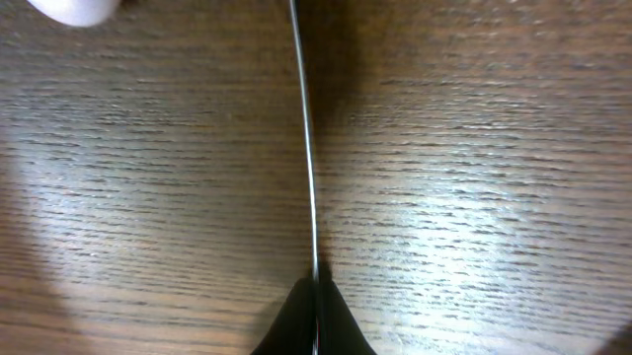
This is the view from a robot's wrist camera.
What is the direct line distance between the surface at (403, 336) and the surface at (108, 291)?
Answer:
10.0 cm
Quick one: depth of the surface at (513, 192)?
Answer:
7.6 cm
Does the surface at (436, 32) sit beyond the 10 cm mark from the camera?
Answer:
no
What depth does the camera see the surface at (593, 324) at?
Answer:
9.5 cm
Need depth of the surface at (108, 291) from the camera.
Answer:
10.7 cm
i need the depth for the surface at (403, 336)
Answer:
10.5 cm
depth from camera for the surface at (217, 149)
Answer:
7.8 cm
